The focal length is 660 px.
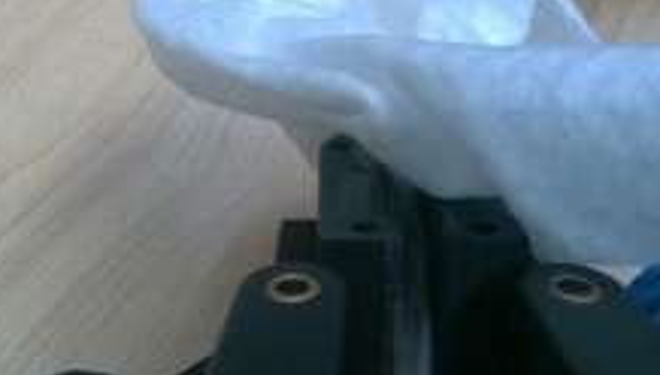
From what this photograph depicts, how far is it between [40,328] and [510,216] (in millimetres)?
104

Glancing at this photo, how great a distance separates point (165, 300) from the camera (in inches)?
5.67

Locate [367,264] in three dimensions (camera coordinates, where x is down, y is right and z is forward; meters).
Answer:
(0.009, 0.004, 0.079)

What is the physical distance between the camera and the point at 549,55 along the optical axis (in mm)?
80

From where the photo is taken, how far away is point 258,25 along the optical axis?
96 mm

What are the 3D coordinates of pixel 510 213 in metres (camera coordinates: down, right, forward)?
(0.003, 0.023, 0.086)

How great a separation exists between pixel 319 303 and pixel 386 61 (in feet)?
0.113

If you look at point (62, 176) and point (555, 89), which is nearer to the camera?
point (555, 89)

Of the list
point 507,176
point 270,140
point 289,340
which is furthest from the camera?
point 270,140

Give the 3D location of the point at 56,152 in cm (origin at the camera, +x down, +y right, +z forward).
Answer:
(-0.8, -6.6, 15.8)

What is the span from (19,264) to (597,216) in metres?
0.120

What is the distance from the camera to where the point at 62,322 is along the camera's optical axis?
0.461ft

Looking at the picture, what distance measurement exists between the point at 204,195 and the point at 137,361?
0.131 feet

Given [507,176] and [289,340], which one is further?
[507,176]

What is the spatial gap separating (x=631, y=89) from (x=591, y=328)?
0.095ft

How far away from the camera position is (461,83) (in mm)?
83

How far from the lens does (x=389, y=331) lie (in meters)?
0.081

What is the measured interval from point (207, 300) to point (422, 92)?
8.0 cm

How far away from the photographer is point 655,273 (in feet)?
0.402

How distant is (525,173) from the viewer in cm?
8.5

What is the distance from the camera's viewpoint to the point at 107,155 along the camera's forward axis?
158 millimetres

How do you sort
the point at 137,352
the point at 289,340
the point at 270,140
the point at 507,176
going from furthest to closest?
the point at 270,140, the point at 137,352, the point at 507,176, the point at 289,340

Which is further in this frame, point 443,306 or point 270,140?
point 270,140
